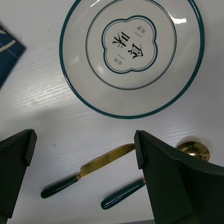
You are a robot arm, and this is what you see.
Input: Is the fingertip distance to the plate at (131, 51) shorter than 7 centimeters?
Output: No
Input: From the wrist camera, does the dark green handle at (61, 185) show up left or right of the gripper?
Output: Left
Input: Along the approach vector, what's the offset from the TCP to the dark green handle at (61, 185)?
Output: 2.1 centimeters
